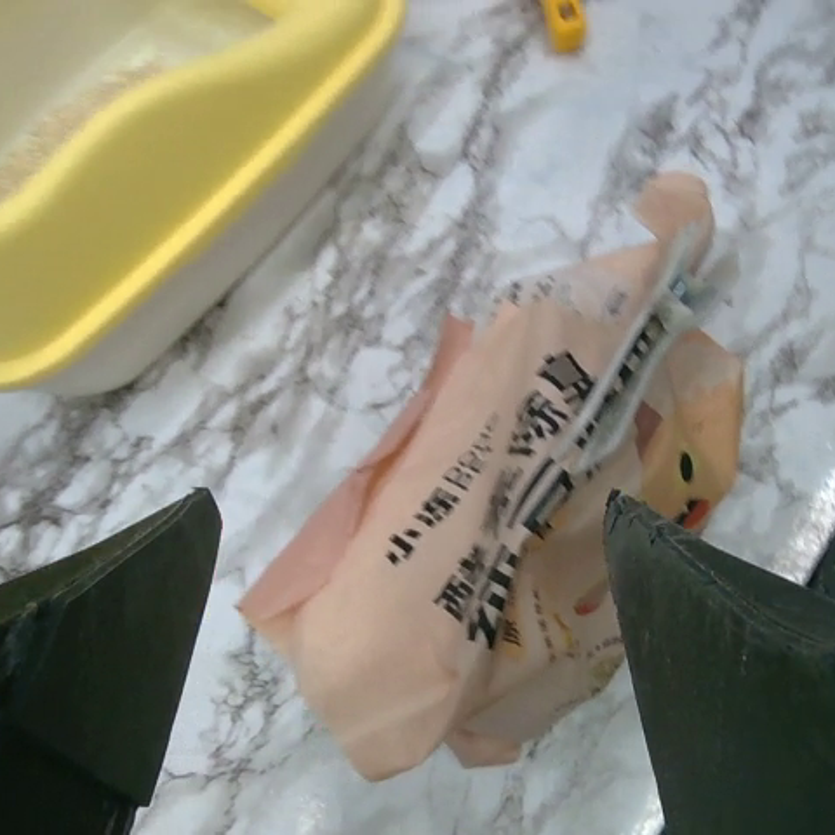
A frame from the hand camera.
**How far does the litter box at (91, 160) sit to either side of the jaws? (Unit: metres)**
0.153 metres left

**How far is the bag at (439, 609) laterally from where the fingertips are? (Unit: metres)**
0.007 metres right

**How far ahead of your fingertips is the bag, counting only the way the gripper faces? (Unit: metres)**
0.011 metres

**How far is the litter box from me, looking through this camera? (Unit: metres)**
0.311 metres

